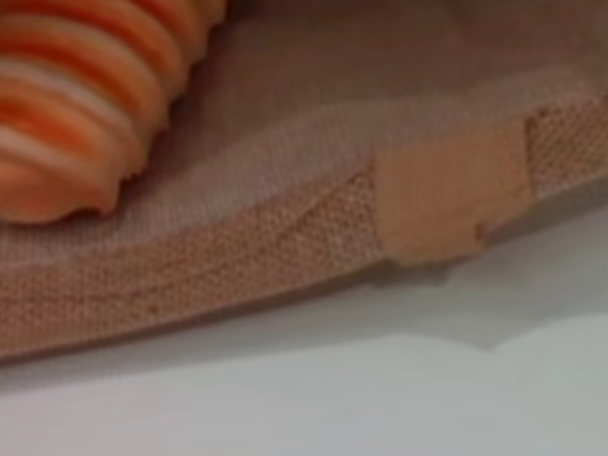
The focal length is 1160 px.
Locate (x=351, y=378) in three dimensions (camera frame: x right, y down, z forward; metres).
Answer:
(0.013, 0.041, 0.315)

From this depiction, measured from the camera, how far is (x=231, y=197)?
34.8 centimetres

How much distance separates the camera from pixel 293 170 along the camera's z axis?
35.0 centimetres

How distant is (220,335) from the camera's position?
1.083 feet

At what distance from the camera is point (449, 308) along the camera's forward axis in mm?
330

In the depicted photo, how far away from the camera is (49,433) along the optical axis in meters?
0.311

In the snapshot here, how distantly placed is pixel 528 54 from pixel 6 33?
158 millimetres

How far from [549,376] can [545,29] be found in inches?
4.80

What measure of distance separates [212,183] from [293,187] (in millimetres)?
27

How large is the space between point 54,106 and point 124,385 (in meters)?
0.082

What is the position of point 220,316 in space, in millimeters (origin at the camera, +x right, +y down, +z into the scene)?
(-24, 25, 336)

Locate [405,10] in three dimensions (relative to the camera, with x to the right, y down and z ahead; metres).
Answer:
(0.034, -0.074, 0.399)

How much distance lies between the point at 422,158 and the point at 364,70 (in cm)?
5.7

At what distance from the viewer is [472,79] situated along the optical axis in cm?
36.8

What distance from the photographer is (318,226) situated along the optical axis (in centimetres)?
33.0

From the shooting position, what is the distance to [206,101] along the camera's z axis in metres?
0.380

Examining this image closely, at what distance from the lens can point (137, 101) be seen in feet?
1.146
